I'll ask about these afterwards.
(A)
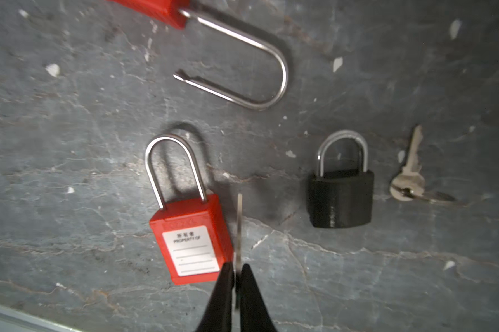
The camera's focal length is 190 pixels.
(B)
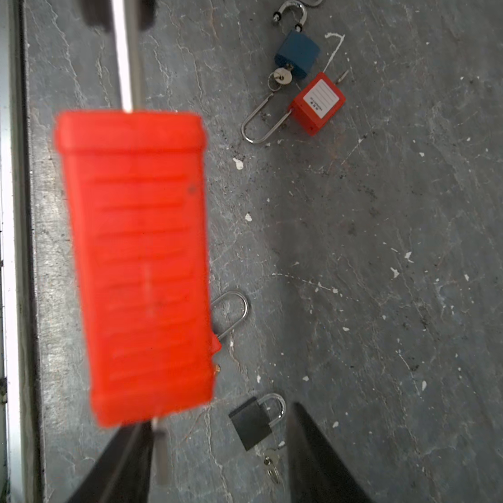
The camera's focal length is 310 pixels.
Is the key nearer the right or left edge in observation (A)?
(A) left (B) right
(B) right
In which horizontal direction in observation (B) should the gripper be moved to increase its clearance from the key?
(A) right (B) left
(A) right
